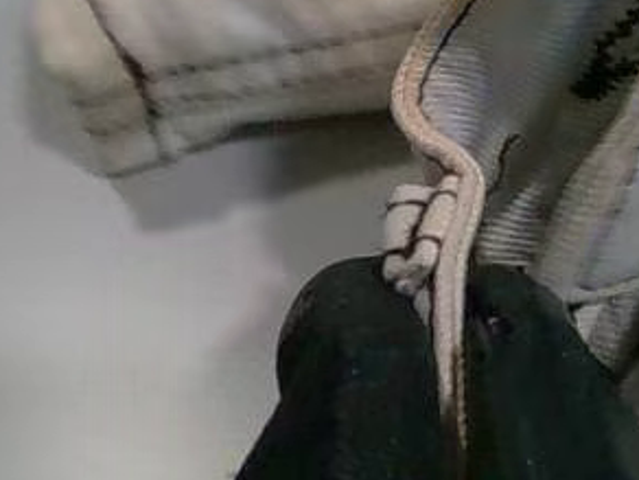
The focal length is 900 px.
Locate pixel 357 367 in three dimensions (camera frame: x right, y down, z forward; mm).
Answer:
(3, 10, 72)

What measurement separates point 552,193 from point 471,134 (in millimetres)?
12

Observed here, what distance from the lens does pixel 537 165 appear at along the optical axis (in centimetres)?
10.3

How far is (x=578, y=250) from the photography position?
0.318 feet

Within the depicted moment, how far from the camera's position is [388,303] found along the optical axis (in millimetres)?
83

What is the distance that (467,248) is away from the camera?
8.6cm

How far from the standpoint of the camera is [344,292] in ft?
0.28

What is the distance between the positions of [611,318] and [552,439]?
0.05 m

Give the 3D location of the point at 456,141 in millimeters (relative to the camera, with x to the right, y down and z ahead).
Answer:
(15, -11, 98)

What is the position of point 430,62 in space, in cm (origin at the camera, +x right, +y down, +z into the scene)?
(1.2, -1.9, 9.5)

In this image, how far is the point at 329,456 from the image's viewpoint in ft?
0.21

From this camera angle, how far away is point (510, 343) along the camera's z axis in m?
0.07

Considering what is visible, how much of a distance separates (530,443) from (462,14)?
4.8 cm

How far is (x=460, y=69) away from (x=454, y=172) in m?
0.01

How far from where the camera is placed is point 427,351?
7.8 centimetres

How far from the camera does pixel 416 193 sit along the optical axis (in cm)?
9.1
